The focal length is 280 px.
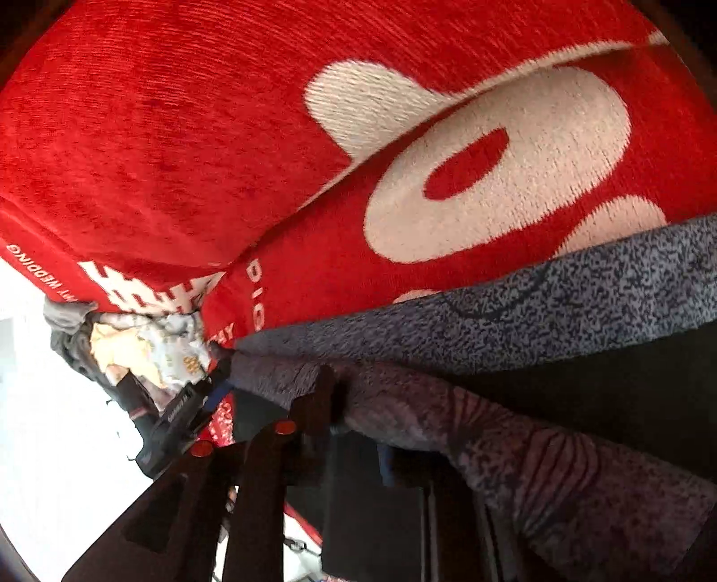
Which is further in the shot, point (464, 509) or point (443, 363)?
point (443, 363)

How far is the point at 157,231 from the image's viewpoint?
153 mm

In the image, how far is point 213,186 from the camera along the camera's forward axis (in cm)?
10.9

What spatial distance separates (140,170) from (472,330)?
0.16 meters

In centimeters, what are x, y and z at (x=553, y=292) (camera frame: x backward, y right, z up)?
(-7.1, 6.4, 0.4)

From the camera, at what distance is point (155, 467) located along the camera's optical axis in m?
0.20

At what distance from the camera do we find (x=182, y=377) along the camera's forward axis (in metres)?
0.55

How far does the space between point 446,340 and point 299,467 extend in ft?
0.24

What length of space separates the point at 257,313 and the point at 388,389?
0.23 m

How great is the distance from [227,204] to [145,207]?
58 mm

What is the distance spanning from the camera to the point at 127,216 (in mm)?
127

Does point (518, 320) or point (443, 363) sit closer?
point (518, 320)

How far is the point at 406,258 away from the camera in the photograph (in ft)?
0.41

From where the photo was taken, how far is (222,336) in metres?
0.46

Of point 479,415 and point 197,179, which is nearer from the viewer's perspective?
point 479,415

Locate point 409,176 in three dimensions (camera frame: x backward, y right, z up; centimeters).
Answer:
(-11.7, 2.6, 5.9)

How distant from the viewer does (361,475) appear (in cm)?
13.6
